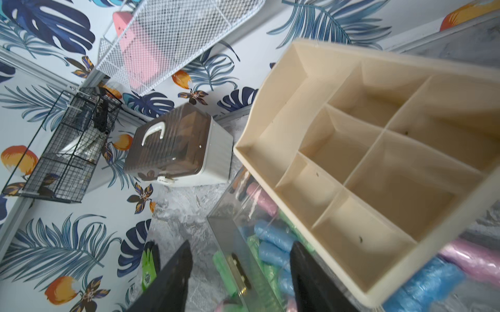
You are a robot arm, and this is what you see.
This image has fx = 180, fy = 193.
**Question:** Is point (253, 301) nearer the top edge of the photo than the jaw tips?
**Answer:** no

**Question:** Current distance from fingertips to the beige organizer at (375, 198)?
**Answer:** 13.7 cm

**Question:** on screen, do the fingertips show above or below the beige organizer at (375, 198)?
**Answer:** below

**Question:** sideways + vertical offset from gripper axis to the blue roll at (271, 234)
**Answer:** right 6.5 cm / down 25.0 cm

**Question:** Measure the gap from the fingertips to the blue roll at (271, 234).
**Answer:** 33.9 cm

